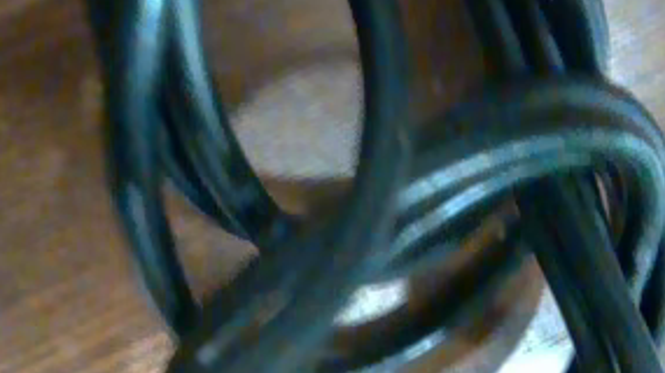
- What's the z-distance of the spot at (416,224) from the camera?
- 0.093 m
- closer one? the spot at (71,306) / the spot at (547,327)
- The spot at (71,306)
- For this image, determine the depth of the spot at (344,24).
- 0.118 m
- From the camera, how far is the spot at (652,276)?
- 0.129 m
